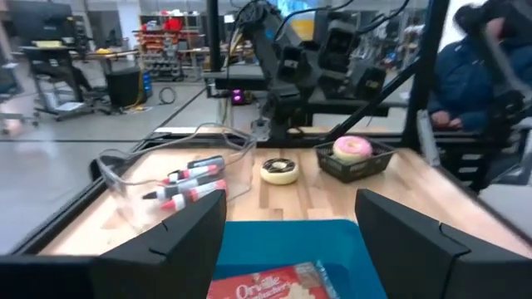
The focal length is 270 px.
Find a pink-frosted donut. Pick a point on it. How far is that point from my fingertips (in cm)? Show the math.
Where the fingertips would meet: at (293, 198), depth: about 11.0 cm
Pink-frosted donut: at (352, 149), depth: about 58.2 cm
Forward = object depth - fingertip depth = 58.2 - 11.0 = 47.2 cm
Right of the fingertips: about 17.1 cm
Down from the fingertips: about -2.5 cm
Total distance = sqrt(forward^2 + right^2 + down^2) = sqrt(47.2^2 + 17.1^2 + (-2.5)^2) = 50.3 cm
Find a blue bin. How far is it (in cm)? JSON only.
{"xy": [286, 237], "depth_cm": 35.4}
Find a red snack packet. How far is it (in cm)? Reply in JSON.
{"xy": [270, 285], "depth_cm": 31.5}
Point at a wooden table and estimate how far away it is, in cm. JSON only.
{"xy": [399, 179], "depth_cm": 58.2}
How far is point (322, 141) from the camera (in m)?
0.741
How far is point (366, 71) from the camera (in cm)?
46.0
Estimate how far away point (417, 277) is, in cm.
7.0
